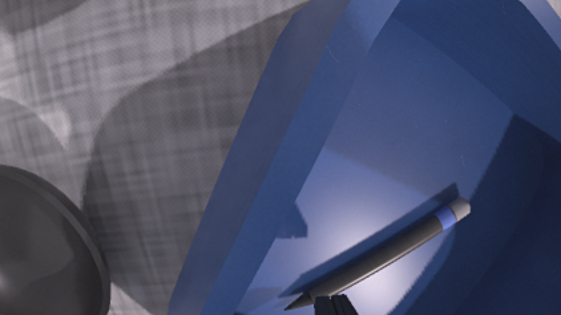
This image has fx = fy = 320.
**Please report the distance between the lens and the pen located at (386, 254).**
It's roughly 122 mm from the lens.

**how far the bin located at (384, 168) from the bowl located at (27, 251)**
Close to 154 mm.

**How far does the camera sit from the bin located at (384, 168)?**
That's 117 mm.

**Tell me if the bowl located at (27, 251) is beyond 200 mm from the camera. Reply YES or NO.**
NO

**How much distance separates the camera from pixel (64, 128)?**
About 98 mm.

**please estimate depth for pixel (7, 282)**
It's about 102 mm away.

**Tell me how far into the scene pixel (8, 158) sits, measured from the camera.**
Maybe 97 mm.

